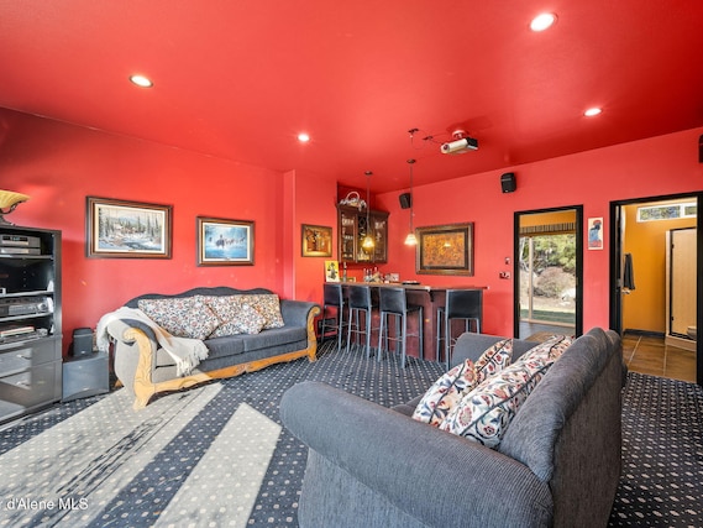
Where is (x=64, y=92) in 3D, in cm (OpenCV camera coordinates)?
(-231, -139, 280)

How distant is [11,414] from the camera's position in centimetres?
265

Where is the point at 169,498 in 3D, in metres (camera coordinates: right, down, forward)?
(-0.96, 1.24, 1.82)

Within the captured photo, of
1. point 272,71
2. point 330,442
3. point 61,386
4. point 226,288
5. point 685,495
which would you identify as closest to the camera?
point 330,442

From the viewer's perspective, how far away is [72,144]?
11.4ft

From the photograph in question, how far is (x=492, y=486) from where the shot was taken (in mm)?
804

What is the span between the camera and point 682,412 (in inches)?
111

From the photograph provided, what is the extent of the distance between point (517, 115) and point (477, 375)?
270cm

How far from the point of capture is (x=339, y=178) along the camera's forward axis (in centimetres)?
559

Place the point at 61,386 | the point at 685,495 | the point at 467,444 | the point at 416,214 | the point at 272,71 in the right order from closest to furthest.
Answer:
the point at 467,444
the point at 685,495
the point at 272,71
the point at 61,386
the point at 416,214

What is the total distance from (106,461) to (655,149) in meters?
5.69

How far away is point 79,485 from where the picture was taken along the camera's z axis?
1.93 meters

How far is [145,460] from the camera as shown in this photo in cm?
217

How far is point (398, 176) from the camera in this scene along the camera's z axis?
546 centimetres

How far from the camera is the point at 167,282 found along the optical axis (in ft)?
13.6

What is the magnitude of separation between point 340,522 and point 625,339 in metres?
6.28

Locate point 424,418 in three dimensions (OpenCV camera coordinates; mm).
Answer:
(282, 595, 1318)

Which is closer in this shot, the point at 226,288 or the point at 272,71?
the point at 272,71

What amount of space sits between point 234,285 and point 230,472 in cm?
299

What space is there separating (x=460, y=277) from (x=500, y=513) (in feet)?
16.3

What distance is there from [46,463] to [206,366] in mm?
1396

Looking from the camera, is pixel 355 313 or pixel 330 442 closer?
pixel 330 442

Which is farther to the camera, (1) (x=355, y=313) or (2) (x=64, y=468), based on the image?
(1) (x=355, y=313)
